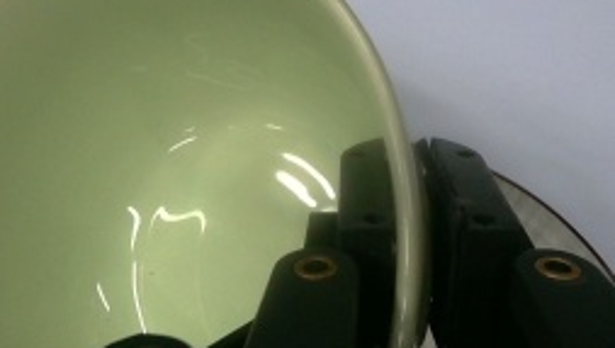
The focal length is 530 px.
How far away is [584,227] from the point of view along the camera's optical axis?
7.57 inches

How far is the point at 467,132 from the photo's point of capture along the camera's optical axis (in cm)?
21.5

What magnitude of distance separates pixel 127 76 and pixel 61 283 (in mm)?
68

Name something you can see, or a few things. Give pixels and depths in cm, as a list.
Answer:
- green bowl [132, 186]: 17.9 cm

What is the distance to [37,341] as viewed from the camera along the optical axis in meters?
0.165

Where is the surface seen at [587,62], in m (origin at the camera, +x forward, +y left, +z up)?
(0.216, -0.121, 0.048)

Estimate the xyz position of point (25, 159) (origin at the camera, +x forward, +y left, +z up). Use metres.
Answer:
(0.165, 0.083, 0.005)

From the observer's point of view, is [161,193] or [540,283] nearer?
[540,283]

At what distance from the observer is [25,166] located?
0.165 m

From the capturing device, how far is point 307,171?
0.166 m

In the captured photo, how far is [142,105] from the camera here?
0.561 ft

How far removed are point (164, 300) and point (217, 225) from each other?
30mm

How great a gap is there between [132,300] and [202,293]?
0.079 feet

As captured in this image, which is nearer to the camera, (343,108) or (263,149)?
(343,108)

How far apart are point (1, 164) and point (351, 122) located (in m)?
0.101

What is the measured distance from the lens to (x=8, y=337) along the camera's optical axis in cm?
15.7

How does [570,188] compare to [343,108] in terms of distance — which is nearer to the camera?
[343,108]

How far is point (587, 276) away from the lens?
0.215ft
